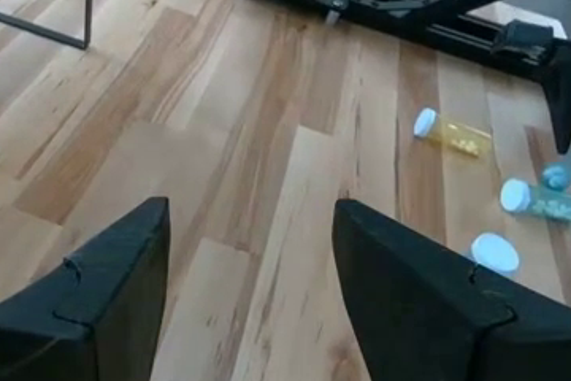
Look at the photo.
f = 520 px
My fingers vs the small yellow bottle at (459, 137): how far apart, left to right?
Just about 0.211 metres right.
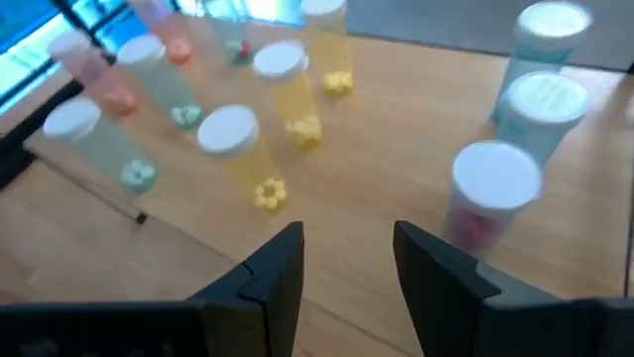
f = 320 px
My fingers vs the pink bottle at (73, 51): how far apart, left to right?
Just about 0.179 metres left.
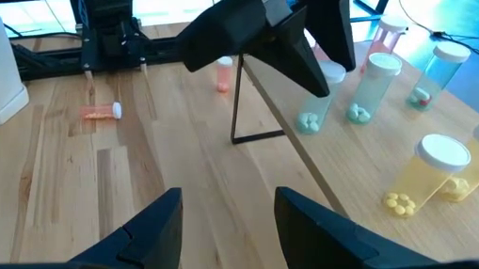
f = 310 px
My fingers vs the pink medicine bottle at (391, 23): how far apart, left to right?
Just about 0.181 metres right.
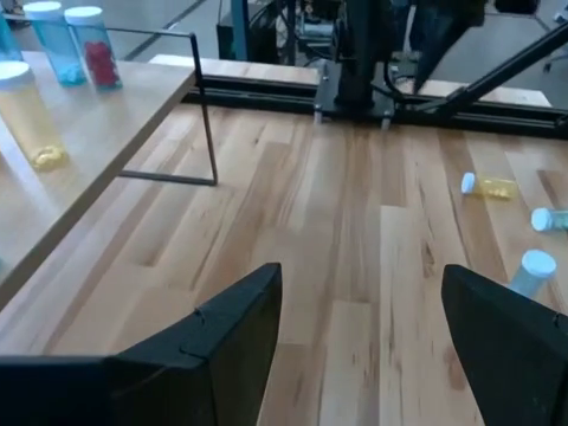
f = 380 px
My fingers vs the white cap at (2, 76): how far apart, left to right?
Just about 0.195 metres left.
